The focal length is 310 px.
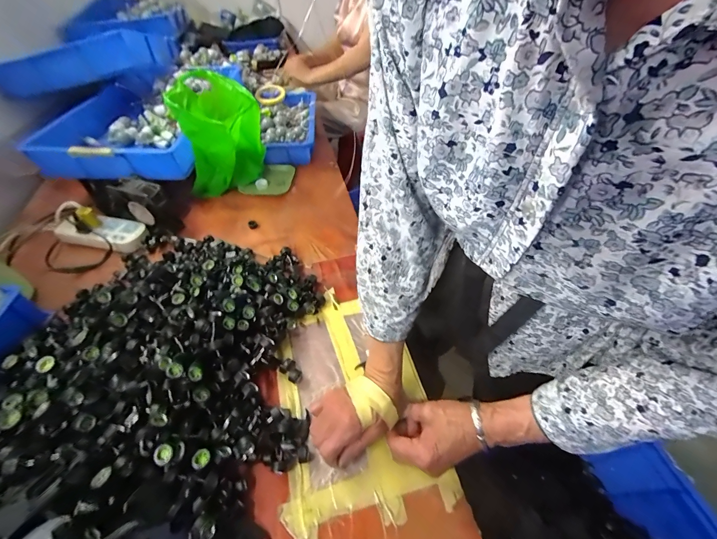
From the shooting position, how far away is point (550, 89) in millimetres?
158

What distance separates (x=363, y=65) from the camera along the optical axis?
125.0 centimetres

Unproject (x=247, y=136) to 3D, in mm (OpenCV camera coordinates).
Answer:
(-252, -300, 694)

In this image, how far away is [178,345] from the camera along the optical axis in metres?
0.467

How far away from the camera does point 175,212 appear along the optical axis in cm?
75.5

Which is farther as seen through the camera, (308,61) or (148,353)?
(308,61)

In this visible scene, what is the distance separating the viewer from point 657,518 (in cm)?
82.1

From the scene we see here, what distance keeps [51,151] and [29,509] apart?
2.983 ft

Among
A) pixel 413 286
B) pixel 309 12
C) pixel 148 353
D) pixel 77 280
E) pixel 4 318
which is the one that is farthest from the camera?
pixel 309 12

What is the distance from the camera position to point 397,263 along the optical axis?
0.358 metres

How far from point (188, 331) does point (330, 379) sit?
23.6 centimetres

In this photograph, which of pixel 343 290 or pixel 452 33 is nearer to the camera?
pixel 452 33

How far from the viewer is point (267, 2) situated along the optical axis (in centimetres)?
172.3

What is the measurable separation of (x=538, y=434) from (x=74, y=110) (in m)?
1.291

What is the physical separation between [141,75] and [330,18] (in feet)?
3.739

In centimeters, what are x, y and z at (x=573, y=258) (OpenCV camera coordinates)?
(15.0, -0.7, 21.3)

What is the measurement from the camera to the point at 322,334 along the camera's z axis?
0.546 metres

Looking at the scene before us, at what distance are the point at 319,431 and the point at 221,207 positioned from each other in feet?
2.006

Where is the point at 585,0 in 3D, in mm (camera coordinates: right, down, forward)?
(93, -110, 125)

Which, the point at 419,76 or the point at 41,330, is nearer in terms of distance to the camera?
the point at 419,76

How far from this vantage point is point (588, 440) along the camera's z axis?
300 mm

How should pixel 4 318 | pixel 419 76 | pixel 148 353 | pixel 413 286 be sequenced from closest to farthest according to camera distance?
pixel 419 76 → pixel 413 286 → pixel 148 353 → pixel 4 318

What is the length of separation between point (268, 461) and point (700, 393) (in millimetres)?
453
